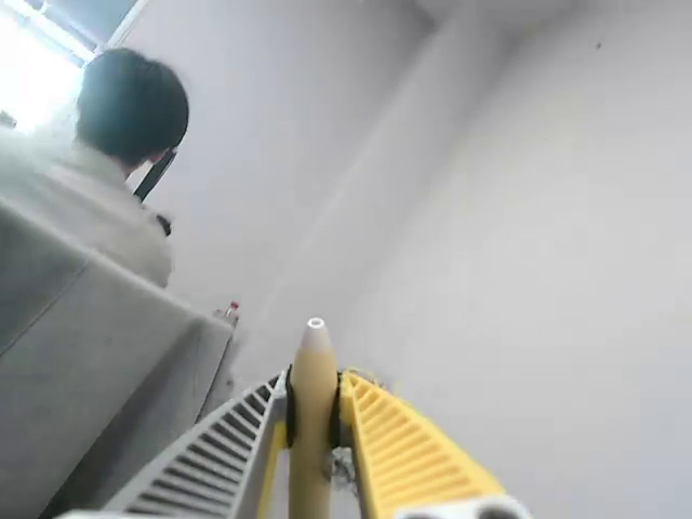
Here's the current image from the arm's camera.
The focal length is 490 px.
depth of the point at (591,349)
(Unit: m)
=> 0.881 m
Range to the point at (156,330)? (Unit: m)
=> 0.675 m
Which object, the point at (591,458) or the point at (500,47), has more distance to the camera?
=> the point at (500,47)
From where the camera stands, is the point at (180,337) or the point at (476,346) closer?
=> the point at (180,337)
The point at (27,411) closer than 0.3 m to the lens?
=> no
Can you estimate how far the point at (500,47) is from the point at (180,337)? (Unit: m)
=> 1.746 m
